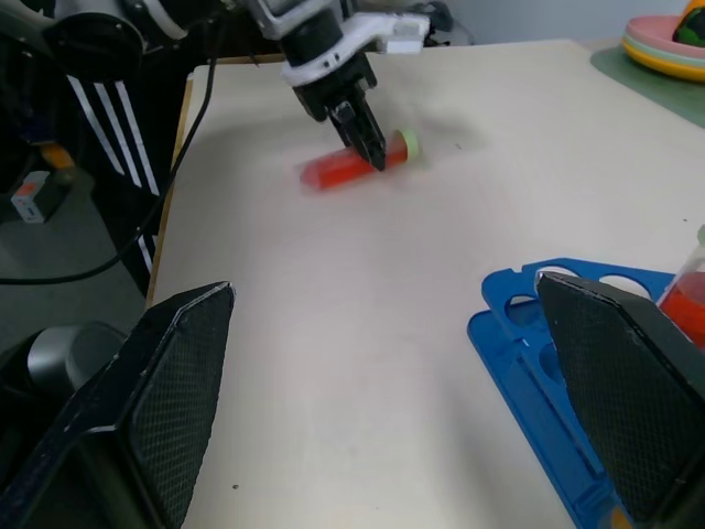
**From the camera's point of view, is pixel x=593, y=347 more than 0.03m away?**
yes

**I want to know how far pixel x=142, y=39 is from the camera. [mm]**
approximately 349mm

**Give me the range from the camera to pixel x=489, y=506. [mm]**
approximately 212mm

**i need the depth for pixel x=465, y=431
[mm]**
approximately 240mm

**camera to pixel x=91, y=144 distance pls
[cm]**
approximately 81.5cm

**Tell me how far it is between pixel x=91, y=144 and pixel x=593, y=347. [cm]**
approximately 93.7cm

